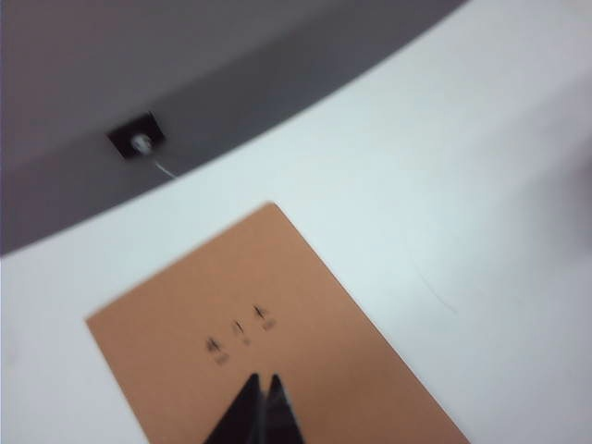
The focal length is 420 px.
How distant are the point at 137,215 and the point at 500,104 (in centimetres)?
36.6

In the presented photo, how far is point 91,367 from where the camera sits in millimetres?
323

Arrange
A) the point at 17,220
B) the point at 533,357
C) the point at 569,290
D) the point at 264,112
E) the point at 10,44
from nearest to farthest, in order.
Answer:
the point at 533,357 < the point at 569,290 < the point at 10,44 < the point at 17,220 < the point at 264,112

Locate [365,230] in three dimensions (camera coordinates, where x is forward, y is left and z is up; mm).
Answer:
(367, -54, -7)

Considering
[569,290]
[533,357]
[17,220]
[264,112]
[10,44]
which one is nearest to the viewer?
[533,357]

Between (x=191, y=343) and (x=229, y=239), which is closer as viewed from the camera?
(x=191, y=343)

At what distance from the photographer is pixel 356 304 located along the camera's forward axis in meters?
0.338

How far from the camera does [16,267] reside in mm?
360

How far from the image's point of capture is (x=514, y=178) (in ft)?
1.263

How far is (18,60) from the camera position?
567mm

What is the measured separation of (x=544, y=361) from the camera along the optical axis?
31.8 centimetres

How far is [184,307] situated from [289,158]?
16.5 cm

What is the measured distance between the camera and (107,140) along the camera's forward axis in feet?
2.502

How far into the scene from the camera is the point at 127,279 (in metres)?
0.352

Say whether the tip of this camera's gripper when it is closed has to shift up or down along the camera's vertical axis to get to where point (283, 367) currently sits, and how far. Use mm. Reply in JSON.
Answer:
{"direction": "down", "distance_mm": 71}

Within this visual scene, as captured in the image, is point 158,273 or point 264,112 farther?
point 264,112

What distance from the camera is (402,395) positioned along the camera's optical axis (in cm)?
30.8

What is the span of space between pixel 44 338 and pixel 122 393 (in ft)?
0.266

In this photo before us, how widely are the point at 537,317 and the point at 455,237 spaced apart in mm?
87

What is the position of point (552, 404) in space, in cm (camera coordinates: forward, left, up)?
(30.6, -18.1, -13.2)

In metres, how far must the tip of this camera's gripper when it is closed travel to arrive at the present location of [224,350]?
0.243

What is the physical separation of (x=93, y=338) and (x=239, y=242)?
0.443ft

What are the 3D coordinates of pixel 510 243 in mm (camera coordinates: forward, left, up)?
(359, -175, -18)

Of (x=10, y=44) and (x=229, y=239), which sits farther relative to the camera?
(x=10, y=44)

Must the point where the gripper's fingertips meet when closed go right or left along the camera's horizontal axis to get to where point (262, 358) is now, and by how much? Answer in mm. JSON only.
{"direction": "left", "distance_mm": 23}

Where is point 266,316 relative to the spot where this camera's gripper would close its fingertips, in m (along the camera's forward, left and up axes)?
(0.240, 0.020, -0.037)

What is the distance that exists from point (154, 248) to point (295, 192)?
0.434 ft
